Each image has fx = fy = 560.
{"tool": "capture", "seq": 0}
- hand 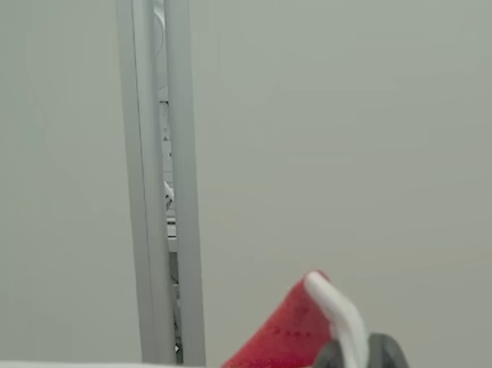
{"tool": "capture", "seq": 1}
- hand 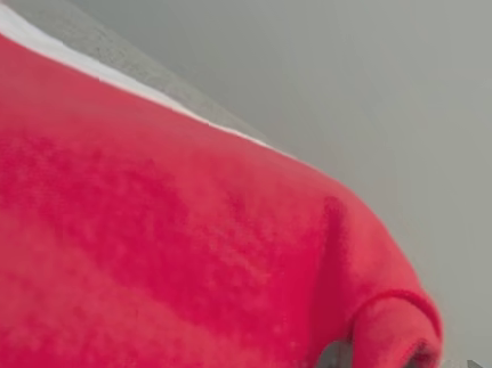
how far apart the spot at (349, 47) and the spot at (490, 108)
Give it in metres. About 0.129 m
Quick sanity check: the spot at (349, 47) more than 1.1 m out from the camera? No
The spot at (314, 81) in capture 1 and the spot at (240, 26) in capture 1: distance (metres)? About 0.073 m
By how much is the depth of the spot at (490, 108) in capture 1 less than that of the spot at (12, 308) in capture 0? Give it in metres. 0.256 m
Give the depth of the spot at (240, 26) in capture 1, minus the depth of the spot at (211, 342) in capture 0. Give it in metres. -0.098 m
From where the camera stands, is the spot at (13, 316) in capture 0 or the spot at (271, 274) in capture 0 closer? The spot at (271, 274) in capture 0
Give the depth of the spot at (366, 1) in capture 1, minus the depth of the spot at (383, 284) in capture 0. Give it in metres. -0.109 m
